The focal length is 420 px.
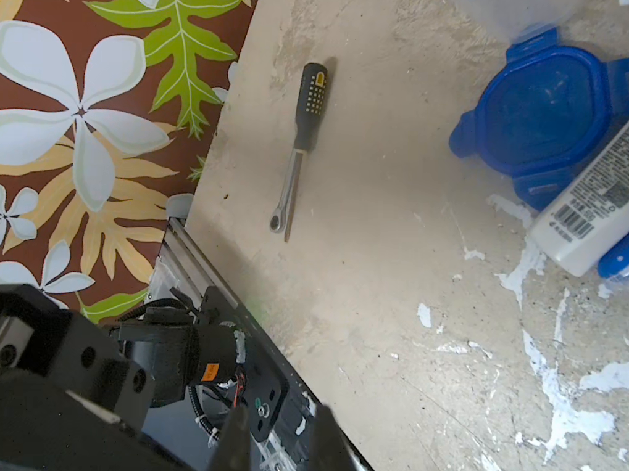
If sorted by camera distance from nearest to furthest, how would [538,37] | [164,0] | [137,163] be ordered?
[538,37] < [164,0] < [137,163]

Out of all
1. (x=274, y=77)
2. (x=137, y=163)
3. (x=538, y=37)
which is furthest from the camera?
(x=137, y=163)

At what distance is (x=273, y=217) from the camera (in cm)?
49.6

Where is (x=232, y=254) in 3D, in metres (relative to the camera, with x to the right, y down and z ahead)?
(-0.114, 0.023, 0.565)

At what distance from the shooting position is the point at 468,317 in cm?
32.1

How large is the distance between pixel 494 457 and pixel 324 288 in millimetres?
189

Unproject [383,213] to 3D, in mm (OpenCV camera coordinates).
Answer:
(61, -20, 387)

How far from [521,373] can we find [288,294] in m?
0.24

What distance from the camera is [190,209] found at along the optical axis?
26.80 inches

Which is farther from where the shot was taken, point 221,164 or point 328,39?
point 221,164

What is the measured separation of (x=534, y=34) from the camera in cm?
30.0

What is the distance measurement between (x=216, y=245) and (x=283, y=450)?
0.27 meters

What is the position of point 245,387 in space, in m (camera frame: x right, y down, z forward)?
(-0.080, 0.160, 0.487)

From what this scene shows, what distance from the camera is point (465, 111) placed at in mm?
340

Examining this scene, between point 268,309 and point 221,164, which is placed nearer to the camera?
point 268,309

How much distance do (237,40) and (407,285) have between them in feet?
1.69

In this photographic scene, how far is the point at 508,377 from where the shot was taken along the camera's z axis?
298 mm

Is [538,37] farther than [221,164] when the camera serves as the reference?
No

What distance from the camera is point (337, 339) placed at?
0.41 m

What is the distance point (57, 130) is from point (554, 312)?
0.62 metres

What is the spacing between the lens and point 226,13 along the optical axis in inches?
25.49

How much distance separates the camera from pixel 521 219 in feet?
0.99

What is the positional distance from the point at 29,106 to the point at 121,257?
270mm
